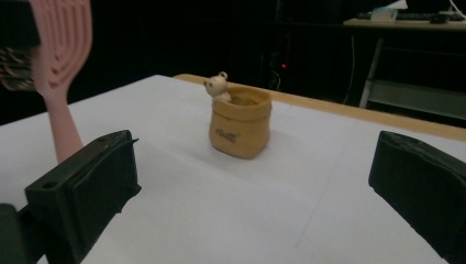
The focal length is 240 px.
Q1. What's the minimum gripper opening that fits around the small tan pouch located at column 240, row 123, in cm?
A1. 7.4 cm.

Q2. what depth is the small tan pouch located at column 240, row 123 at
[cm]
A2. 29.4 cm.

